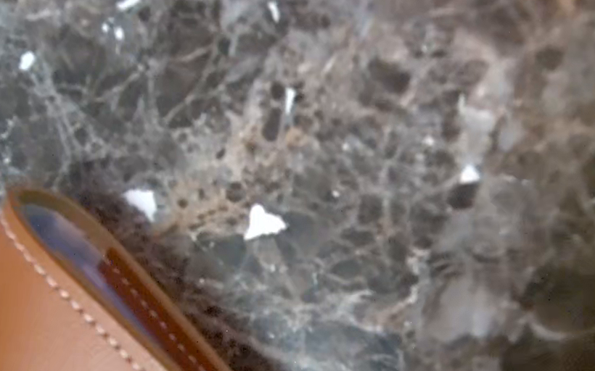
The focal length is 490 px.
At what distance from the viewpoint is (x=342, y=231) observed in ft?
0.295

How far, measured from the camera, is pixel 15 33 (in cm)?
12.1

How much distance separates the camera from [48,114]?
116mm

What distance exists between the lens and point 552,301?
0.076m

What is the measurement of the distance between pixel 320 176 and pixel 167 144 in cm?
3.4

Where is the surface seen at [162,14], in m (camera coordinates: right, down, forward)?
(-0.026, -0.030, 0.106)

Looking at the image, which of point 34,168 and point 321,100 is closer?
point 321,100

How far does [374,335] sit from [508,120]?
0.041 metres

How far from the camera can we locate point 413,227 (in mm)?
85

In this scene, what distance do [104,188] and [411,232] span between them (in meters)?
0.067

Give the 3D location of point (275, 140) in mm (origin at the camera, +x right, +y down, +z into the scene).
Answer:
(-4, -7, 96)

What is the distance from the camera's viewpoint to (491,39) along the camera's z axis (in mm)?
83

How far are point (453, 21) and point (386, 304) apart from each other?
46 mm

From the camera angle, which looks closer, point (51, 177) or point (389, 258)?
point (389, 258)

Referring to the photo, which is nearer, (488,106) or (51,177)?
(488,106)

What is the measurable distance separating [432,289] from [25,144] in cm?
9.6

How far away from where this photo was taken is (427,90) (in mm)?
86

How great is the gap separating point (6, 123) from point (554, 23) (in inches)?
4.51

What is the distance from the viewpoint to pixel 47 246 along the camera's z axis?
0.092 m

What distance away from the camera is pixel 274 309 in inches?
3.69

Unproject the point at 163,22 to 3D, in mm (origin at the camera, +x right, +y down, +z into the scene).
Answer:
(-26, -29, 106)
